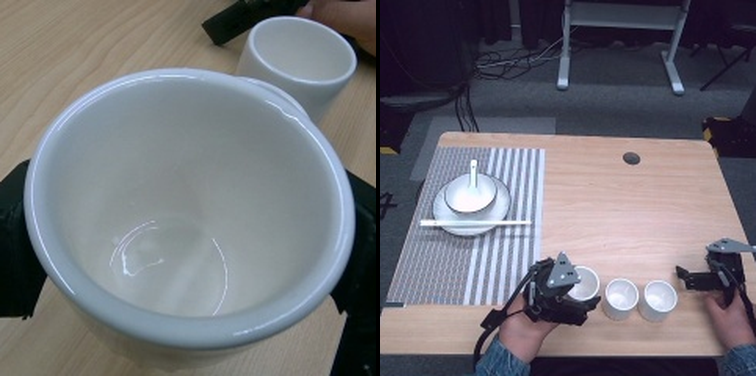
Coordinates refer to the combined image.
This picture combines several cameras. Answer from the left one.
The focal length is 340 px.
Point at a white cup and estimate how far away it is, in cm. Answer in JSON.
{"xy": [190, 212], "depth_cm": 12.1}
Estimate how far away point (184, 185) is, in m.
0.116
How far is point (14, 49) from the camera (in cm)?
28.2
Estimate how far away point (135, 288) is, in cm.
11.0
